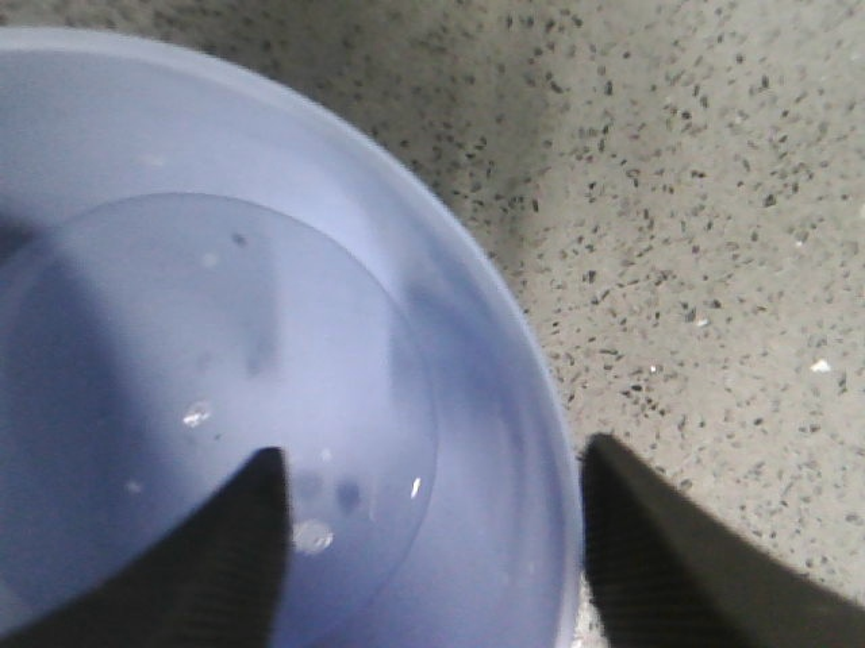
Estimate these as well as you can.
side-to-side offset of the light blue bowl seen at (233, 282) from fingertips
Use centimetres. Roughly is fine. Maybe 5 cm to the left.
From the camera's perspective on the wrist, up or down to point at the light blue bowl seen at (233, 282)? Up, toward the light blue bowl seen at (233, 282).
Approach-axis distance from fingertips to the light blue bowl seen at (233, 282), please. Use centimetres. Roughly is fine. 5 cm more.
